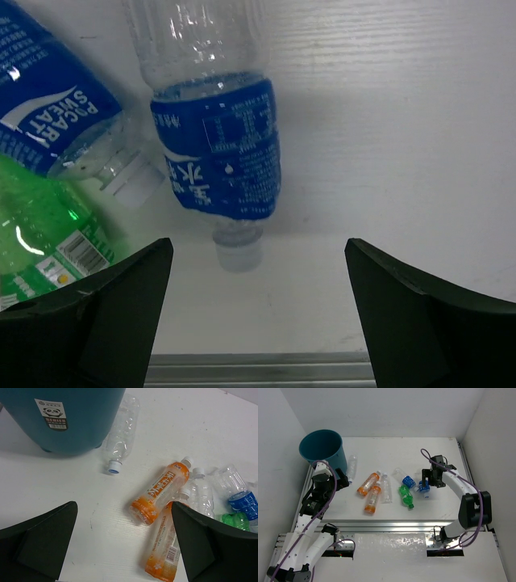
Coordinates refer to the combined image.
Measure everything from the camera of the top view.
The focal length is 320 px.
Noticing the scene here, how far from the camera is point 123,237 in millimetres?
243

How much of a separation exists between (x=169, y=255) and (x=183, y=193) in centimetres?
4.1

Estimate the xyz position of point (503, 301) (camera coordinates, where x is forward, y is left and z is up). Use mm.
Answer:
(74, -57, -25)

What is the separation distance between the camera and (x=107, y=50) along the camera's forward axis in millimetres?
187

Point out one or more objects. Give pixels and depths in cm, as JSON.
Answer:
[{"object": "blue-labelled bottle", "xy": [221, 146], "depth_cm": 15.0}]

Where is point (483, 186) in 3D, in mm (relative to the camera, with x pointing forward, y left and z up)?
(226, -160, 7)

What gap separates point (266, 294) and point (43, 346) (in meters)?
0.219

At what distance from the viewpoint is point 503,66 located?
192 mm

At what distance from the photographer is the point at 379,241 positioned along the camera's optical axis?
0.808 ft

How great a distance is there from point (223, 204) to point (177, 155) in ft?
0.115

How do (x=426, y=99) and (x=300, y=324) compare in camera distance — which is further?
(x=300, y=324)

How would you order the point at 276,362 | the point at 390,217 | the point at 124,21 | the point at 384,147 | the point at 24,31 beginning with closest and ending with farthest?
the point at 24,31 → the point at 124,21 → the point at 384,147 → the point at 390,217 → the point at 276,362

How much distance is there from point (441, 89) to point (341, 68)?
0.066 m

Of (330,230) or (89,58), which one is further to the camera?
(330,230)

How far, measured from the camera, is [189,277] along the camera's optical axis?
261mm

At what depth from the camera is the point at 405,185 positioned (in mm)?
225

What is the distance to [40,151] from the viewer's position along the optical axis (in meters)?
0.151

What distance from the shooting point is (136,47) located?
18.7 centimetres
